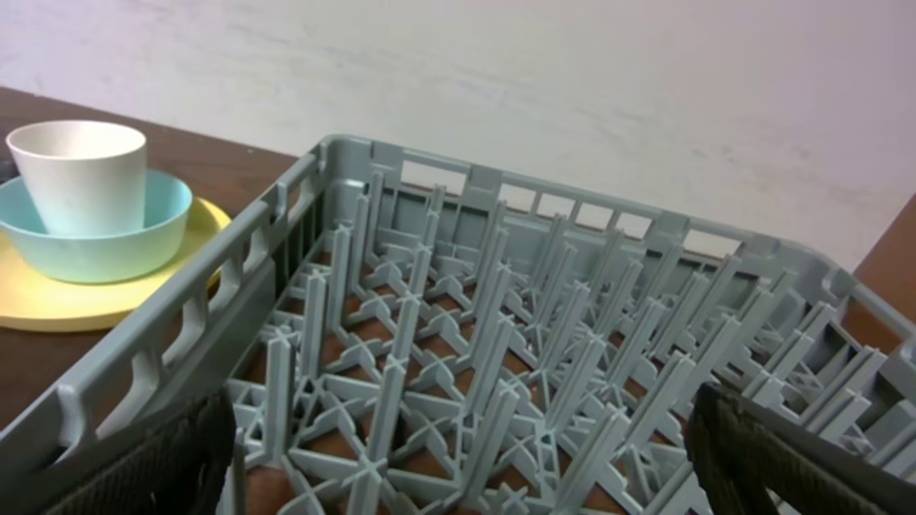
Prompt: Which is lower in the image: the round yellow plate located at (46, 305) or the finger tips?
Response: The finger tips

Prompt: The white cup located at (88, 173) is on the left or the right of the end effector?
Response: Left

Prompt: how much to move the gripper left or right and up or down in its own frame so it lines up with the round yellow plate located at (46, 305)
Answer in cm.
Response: 26.6 cm to the left; 8.2 cm down

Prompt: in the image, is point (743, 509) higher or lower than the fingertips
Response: Lower

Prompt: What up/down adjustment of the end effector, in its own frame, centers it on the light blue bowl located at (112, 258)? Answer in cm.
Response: 5.9 cm down

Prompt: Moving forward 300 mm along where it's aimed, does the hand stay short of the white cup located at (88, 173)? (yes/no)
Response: No

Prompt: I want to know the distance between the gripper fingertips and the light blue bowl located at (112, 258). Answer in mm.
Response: Approx. 315 mm

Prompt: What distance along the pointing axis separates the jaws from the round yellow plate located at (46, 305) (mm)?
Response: Approx. 184 mm

